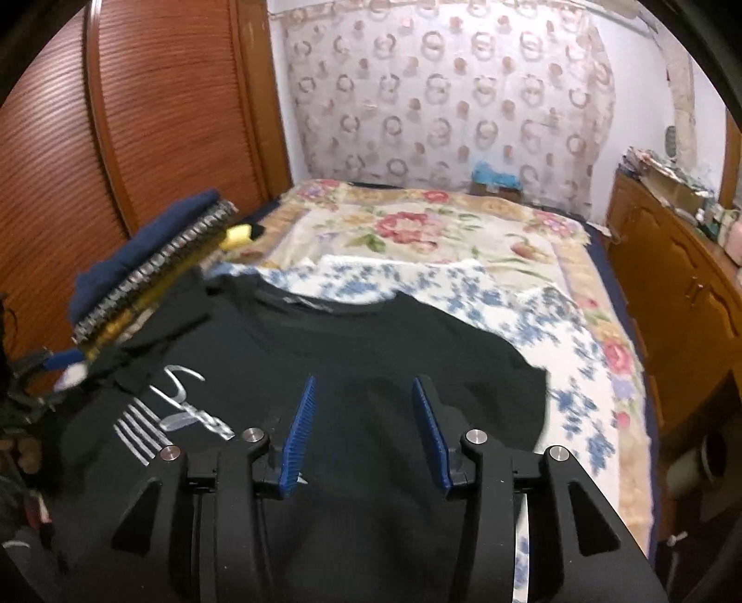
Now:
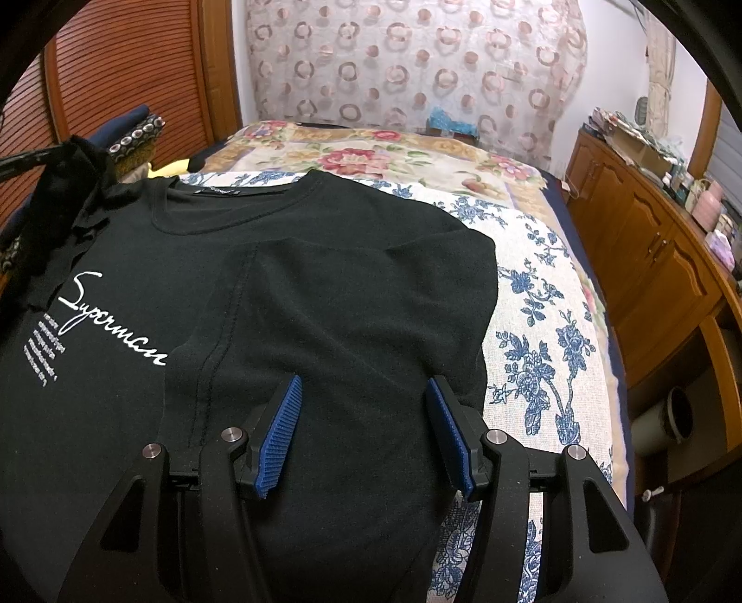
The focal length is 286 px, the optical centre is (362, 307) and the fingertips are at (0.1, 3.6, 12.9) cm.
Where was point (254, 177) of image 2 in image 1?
[339, 287]
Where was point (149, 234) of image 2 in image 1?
[244, 343]
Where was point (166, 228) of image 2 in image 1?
[263, 341]
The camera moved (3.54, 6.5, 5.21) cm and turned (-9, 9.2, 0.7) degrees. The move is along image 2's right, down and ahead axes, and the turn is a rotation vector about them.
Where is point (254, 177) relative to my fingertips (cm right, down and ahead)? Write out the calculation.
Same point in image 1: (339, 287)
Lens distortion: too large to triangulate
Depth ≈ 26.7 cm
Right of the camera ≈ -11.5 cm
Down from the camera ≈ -13.9 cm
Offset = (right, down, depth) - fingertips = (-11.5, -13.9, 26.7) - (0.1, 3.6, 12.9) = (-11.6, -17.5, 13.8) cm
Between the fingers? no
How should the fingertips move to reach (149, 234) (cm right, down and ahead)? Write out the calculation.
Same point in image 1: (244, 343)
Lens distortion: too large to triangulate
Depth ≈ 20.5 cm
Right of the camera ≈ -19.9 cm
Down from the camera ≈ -6.7 cm
Offset = (right, down, depth) - fingertips = (-19.9, -6.7, 20.5) - (0.1, 3.6, 12.9) = (-20.0, -10.3, 7.6) cm
Between the fingers? no
